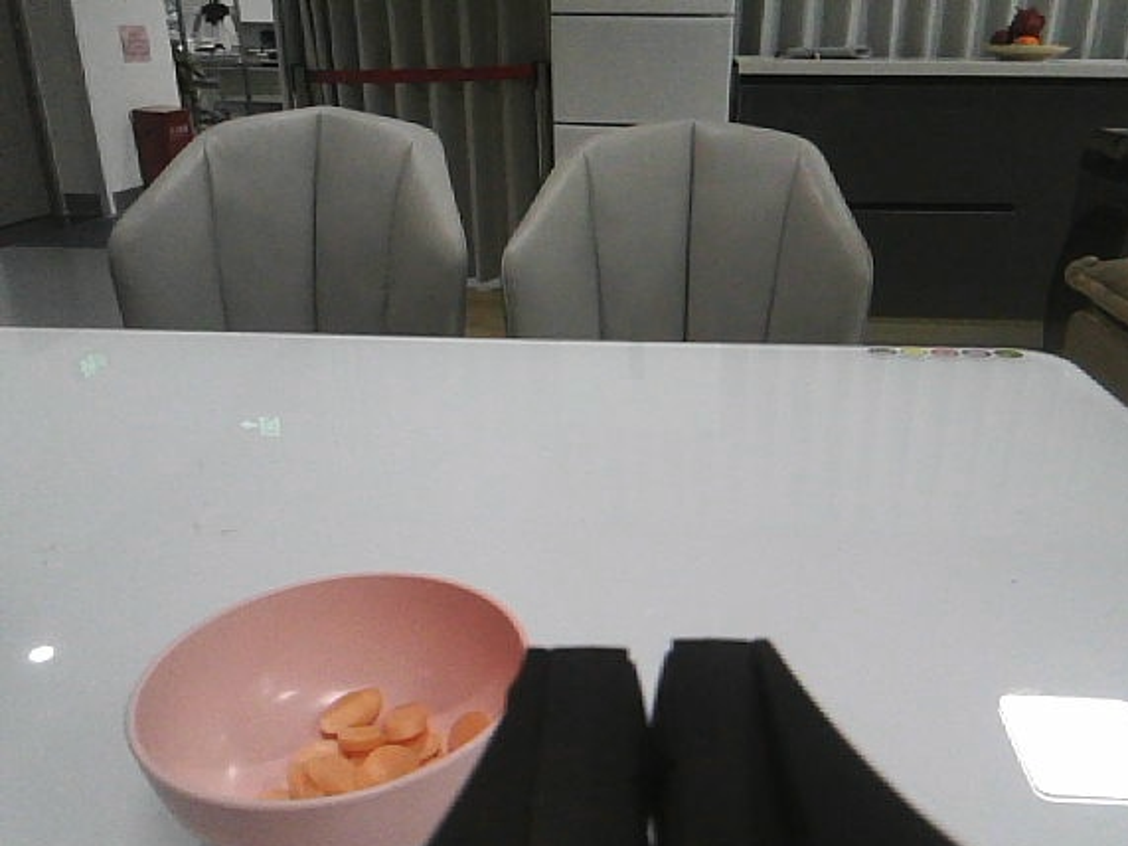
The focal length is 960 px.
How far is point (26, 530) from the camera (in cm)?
57.0
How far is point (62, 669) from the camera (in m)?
0.444
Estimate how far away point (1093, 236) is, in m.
1.804
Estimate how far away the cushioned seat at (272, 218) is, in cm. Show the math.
True size ≈ 41.4 cm
Opposite edges: (123, 216), (459, 222)
Size in the image = √((459 - 123)² + (222 - 216)²) = 336 px
Distance = focal length · true size / size in the image = 960 · 41.4 / 336 = 118.3 cm
